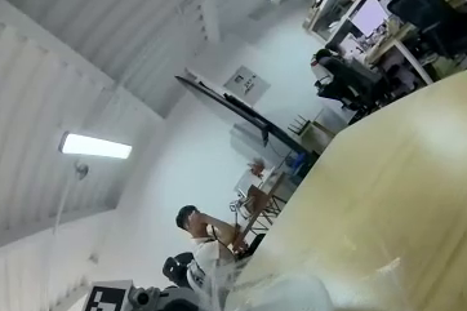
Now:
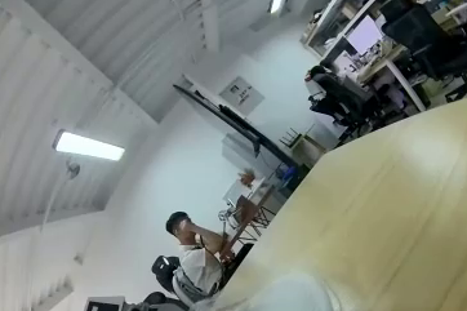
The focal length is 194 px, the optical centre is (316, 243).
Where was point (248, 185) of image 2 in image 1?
[258, 175]
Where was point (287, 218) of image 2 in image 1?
[297, 208]
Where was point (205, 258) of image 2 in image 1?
[219, 250]
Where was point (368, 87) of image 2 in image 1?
[377, 68]
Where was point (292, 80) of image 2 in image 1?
[297, 67]
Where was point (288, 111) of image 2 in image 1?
[295, 98]
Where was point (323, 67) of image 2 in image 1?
[328, 50]
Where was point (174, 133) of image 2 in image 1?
[181, 127]
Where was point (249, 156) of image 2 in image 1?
[258, 146]
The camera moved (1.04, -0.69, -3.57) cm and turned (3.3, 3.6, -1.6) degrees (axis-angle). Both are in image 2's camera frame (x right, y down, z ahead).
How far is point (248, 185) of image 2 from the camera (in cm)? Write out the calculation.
Same point in image 1: (258, 175)
Lens distortion: small
With the camera's turn undone = (258, 175) rotated by (-3.3, -3.6, 1.6) degrees = (247, 184)
Disparity in x = 247 - 248 = -1 px, too small to triangulate
Depth ≈ 224.6 cm
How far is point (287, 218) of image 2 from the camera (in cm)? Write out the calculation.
Same point in image 1: (297, 208)
Lens distortion: small
With the camera's turn undone = (297, 208) rotated by (-3.3, -3.6, 1.6) degrees = (286, 219)
Disparity in x = 286 - 287 = -1 px, too small to triangulate
Depth ≈ 47.5 cm
